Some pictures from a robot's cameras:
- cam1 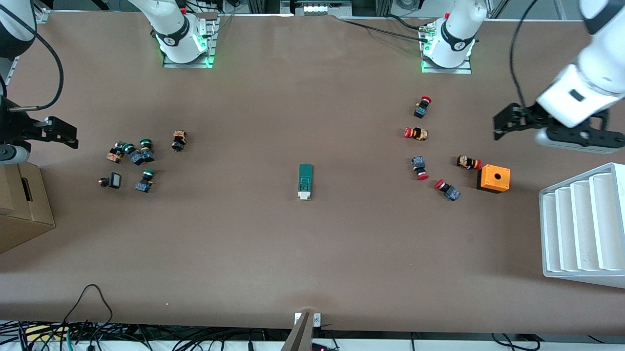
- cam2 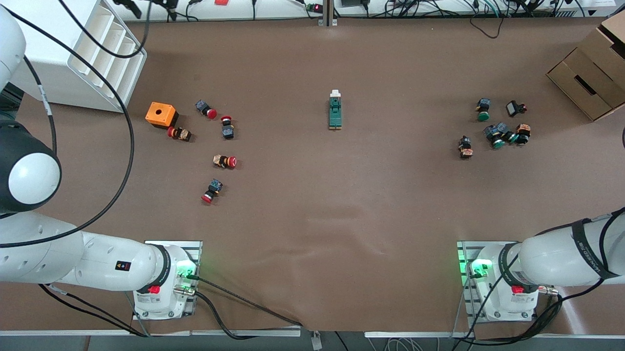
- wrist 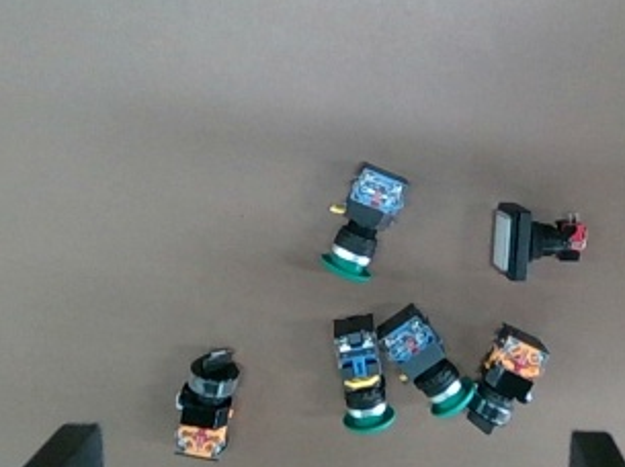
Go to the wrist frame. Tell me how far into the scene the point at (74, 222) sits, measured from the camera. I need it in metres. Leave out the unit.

0.580

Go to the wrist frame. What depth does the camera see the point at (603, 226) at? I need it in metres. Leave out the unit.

0.569

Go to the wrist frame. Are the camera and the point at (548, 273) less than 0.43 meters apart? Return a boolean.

false

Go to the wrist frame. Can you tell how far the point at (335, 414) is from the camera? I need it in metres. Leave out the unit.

0.614

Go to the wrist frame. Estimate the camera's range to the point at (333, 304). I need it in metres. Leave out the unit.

0.591

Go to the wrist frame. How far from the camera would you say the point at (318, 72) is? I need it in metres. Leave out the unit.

0.546

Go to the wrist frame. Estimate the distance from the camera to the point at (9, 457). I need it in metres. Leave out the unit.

0.629

